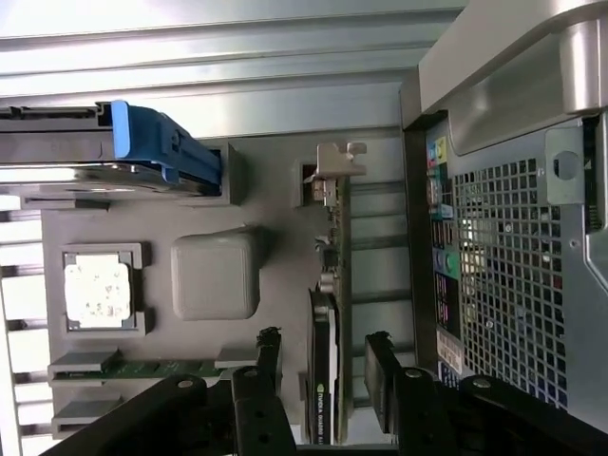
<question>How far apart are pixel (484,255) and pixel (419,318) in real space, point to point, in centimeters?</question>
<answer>9 centimeters</answer>
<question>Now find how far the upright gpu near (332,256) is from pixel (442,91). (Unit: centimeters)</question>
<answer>10 centimeters</answer>
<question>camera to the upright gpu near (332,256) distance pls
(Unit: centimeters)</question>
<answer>19 centimeters</answer>
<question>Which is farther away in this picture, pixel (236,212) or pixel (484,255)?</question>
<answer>pixel (236,212)</answer>
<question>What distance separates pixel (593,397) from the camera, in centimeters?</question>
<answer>12 centimeters</answer>
